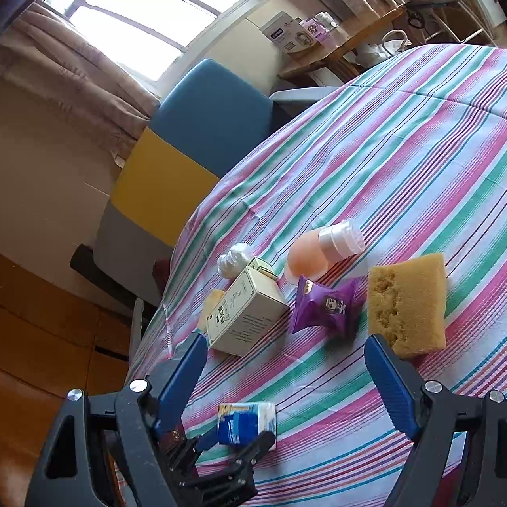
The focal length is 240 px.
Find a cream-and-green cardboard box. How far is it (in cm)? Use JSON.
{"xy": [252, 304], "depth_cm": 25.5}
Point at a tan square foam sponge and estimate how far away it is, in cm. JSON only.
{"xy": [406, 293], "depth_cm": 14.8}
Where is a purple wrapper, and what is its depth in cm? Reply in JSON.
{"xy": [321, 306], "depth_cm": 20.1}
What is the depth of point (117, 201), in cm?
86.8
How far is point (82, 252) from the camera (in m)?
1.028
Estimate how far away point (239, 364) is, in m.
0.299
